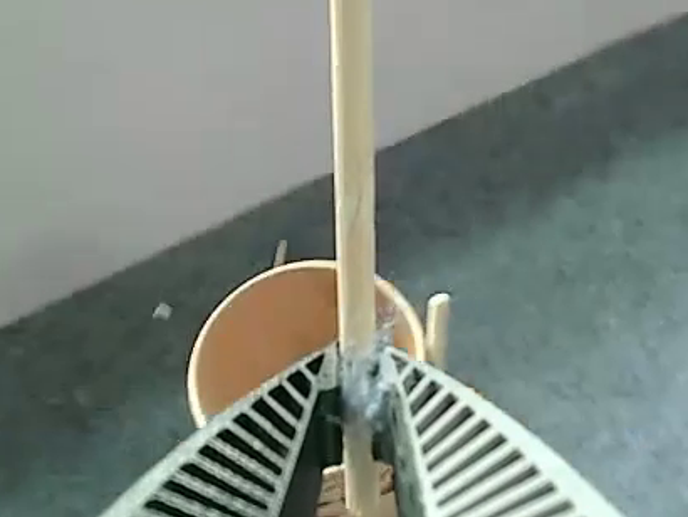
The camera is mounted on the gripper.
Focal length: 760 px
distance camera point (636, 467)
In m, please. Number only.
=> 0.39
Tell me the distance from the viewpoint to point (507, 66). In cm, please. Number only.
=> 53
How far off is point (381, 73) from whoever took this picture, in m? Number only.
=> 0.49
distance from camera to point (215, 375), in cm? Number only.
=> 26
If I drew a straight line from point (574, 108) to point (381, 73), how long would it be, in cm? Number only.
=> 17
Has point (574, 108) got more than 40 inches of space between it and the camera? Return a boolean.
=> false
